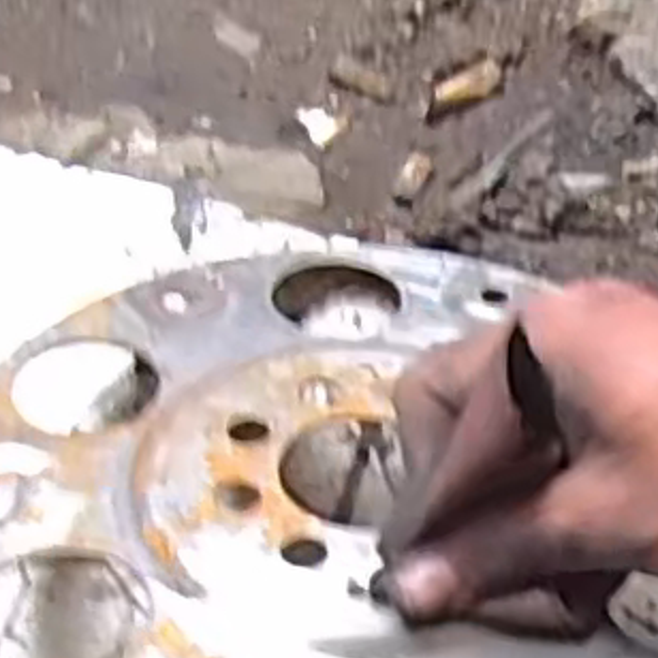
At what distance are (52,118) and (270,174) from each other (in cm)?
9.4

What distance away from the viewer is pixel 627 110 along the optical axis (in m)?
0.526

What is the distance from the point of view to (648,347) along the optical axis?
0.324 m

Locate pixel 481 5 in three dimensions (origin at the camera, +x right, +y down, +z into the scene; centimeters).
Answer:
(6.5, -13.8, 56.5)

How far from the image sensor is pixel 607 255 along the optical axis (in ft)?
1.683

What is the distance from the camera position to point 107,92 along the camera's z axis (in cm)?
54.7

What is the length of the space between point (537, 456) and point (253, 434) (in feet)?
0.319

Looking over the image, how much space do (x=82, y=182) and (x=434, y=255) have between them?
144 mm

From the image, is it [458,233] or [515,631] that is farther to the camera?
[458,233]

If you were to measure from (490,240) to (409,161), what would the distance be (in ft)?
0.150

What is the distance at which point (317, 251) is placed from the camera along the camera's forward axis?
0.502 metres

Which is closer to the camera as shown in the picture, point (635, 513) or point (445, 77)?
point (635, 513)

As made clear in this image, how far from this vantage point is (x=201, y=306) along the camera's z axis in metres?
0.466

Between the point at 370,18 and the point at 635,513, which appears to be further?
the point at 370,18

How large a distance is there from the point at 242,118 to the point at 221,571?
24.0cm

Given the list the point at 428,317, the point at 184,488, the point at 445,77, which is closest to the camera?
the point at 184,488

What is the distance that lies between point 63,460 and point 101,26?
23.9 cm

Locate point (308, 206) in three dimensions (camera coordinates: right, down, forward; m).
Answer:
(-0.008, -0.048, 0.519)

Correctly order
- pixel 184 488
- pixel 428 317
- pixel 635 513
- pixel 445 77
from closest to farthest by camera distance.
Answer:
1. pixel 635 513
2. pixel 184 488
3. pixel 428 317
4. pixel 445 77

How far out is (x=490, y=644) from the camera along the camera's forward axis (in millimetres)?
340

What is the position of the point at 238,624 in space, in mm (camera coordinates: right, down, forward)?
(-24, 78, 343)

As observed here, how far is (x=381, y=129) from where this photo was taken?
21.14 inches

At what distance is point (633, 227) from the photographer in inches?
20.23
